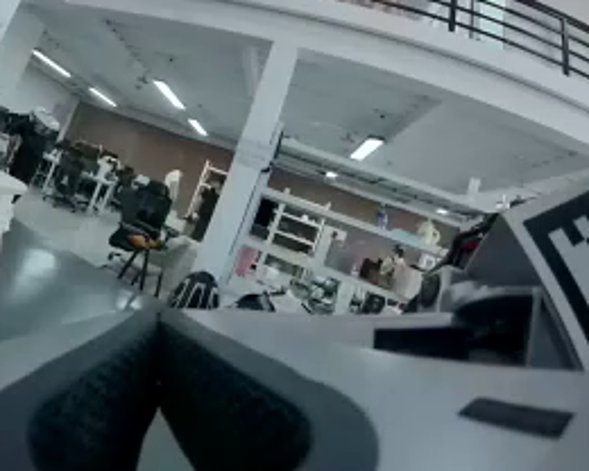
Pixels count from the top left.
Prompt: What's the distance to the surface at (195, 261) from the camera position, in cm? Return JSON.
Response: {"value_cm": 260.0}

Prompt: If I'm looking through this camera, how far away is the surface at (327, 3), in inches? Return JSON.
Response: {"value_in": 99.8}

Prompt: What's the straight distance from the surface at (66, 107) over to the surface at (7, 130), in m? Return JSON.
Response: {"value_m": 1.208}

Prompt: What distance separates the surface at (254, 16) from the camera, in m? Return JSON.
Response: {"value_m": 2.535}

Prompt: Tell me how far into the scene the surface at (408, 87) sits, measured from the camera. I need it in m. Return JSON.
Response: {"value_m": 2.832}

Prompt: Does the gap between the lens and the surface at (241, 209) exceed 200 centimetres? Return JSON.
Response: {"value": true}

